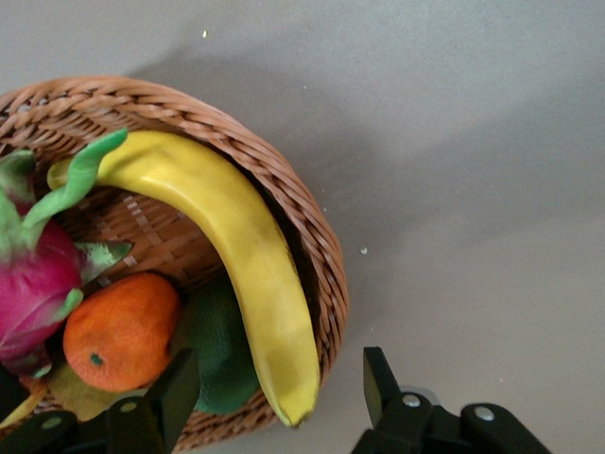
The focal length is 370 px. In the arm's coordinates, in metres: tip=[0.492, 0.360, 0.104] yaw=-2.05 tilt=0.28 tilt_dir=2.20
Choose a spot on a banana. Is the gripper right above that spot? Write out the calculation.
Banana: at (236, 245)
Spot straight below the gripper: (289, 327)
Error right in the picture: about -0.027 m
Error up in the picture: about 0.040 m
Picture right, in the arm's axes = (cos(yaw), sin(yaw)) = (cos(-2.05), sin(-2.05)) = (-0.461, -0.887)
Picture up, in the arm's axes = (-sin(yaw), cos(yaw)) = (0.887, -0.461)
Move = error right * picture right + error up * picture up = -0.027 * (-0.461, -0.887) + 0.040 * (0.887, -0.461) = (0.048, 0.006) m
New position = tip + move = (0.492, 0.360) + (0.048, 0.006) = (0.540, 0.366) m
Distance to move = sqrt(0.048^2 + 0.006^2) = 0.048 m
Lined up (within 0.02 m)? 0.048 >= 0.02, so no
